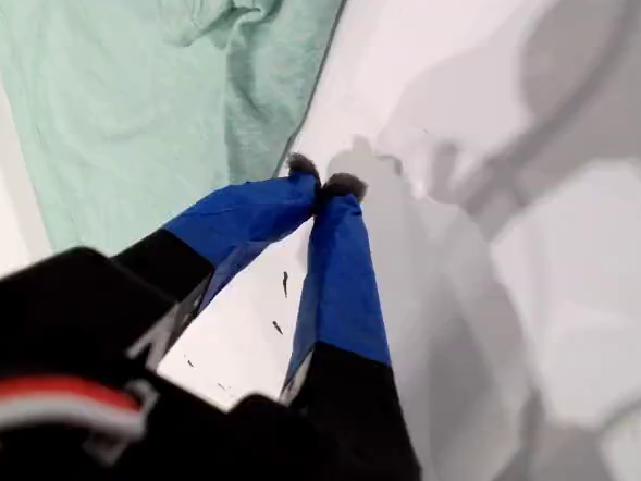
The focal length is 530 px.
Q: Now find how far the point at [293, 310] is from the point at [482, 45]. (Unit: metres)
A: I get 0.128 m.
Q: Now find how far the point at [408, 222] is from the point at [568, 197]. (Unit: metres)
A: I get 0.054 m.
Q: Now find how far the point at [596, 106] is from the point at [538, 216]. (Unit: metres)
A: I get 0.036 m.
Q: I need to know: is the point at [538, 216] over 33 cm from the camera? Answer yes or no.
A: No
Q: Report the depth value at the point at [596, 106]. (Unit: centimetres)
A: Somewhere near 15.7 cm.
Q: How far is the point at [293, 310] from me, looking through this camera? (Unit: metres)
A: Maybe 0.232 m.
